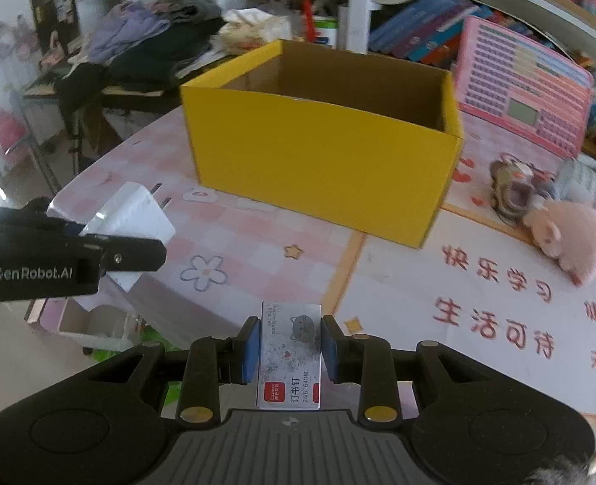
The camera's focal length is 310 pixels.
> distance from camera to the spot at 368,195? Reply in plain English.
Depth: 259 millimetres.
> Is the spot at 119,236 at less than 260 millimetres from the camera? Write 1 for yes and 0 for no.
1
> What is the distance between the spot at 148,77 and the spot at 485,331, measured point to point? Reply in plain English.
I'd say 656 millimetres.
